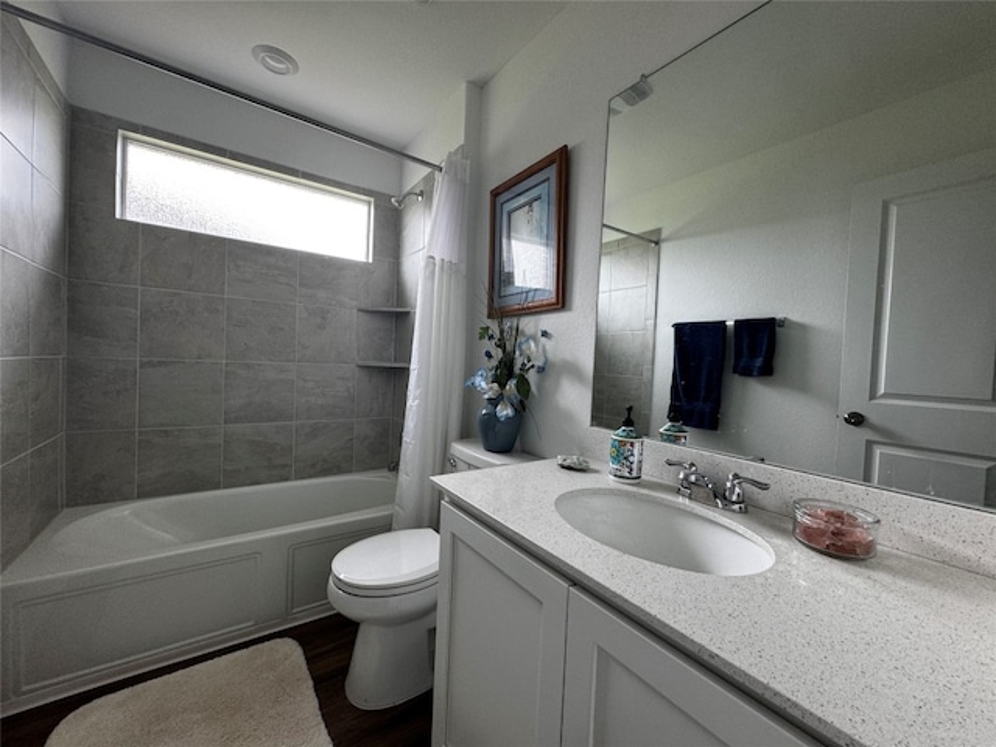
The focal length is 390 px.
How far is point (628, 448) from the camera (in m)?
1.11
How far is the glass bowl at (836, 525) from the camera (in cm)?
72.9
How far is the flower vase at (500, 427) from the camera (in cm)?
160.4
